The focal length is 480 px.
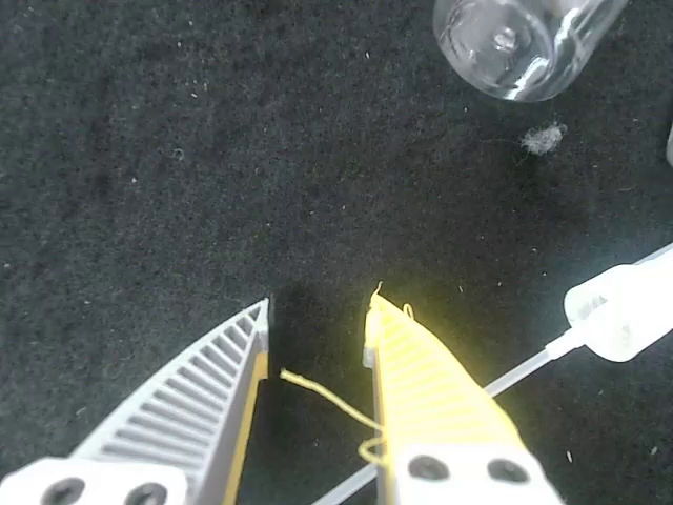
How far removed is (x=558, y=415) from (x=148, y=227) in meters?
0.133

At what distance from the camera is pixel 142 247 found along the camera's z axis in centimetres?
13.4

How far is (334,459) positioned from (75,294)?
0.085m

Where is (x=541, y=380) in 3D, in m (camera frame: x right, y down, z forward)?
(0.065, 0.040, 0.145)

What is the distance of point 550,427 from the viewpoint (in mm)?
144

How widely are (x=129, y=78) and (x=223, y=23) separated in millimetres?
32

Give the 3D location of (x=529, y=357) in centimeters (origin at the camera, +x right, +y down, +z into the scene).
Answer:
(6.1, 3.3, 14.4)

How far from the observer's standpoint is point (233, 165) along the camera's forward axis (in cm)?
14.0

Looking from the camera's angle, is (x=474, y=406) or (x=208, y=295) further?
(x=208, y=295)

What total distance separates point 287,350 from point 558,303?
0.084 metres

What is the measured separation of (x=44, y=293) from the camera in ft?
0.425

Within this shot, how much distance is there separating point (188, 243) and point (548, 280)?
0.108m

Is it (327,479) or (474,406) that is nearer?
(474,406)

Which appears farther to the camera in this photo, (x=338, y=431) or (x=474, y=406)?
(x=338, y=431)

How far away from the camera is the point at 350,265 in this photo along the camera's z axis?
0.463 feet

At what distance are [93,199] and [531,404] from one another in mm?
140

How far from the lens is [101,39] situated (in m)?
0.139

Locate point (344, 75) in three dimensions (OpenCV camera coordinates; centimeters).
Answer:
(0.6, -5.3, 14.8)

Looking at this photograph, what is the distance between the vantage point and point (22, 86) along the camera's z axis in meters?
0.136

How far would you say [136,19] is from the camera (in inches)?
5.56

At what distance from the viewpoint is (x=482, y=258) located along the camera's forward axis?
14.7cm
